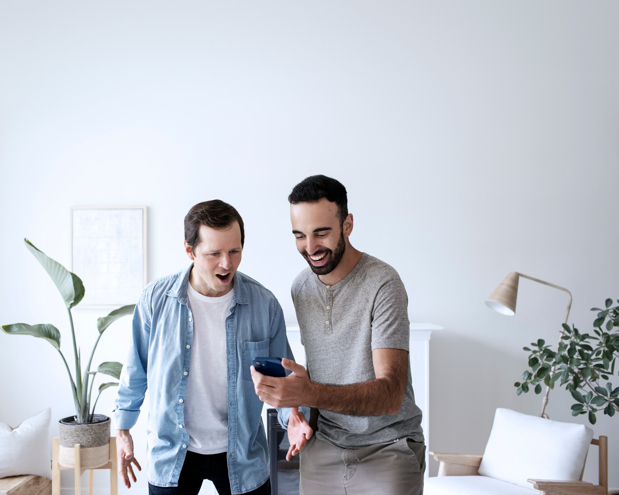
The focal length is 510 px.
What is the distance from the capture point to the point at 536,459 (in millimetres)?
2529

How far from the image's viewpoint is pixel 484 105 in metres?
3.26

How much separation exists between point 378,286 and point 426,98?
215 centimetres

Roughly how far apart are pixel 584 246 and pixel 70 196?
131 inches

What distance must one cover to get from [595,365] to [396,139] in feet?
5.66

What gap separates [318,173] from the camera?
321 cm

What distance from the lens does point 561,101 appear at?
10.7 ft

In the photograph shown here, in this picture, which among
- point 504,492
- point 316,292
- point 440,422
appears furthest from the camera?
point 440,422

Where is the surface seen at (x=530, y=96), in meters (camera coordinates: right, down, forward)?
(1.42, -0.97, 3.27)

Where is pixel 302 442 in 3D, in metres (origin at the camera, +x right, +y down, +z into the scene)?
(-0.02, 0.57, 1.49)

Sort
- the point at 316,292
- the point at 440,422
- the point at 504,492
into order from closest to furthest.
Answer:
the point at 316,292 → the point at 504,492 → the point at 440,422

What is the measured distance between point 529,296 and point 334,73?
1893 millimetres

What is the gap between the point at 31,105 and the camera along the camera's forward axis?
3.30 metres

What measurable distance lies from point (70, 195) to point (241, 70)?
136 cm

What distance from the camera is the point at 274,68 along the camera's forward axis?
129 inches

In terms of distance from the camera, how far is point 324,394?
1261mm

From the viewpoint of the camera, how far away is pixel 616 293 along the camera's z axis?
10.7 feet

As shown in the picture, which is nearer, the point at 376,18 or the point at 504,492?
the point at 504,492

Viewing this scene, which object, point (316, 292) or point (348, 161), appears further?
point (348, 161)

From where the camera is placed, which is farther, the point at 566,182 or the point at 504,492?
the point at 566,182

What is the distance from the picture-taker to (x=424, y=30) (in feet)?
10.7

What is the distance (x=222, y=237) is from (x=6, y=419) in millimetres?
2662

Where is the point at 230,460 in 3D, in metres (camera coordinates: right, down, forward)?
(-0.24, 0.64, 1.53)
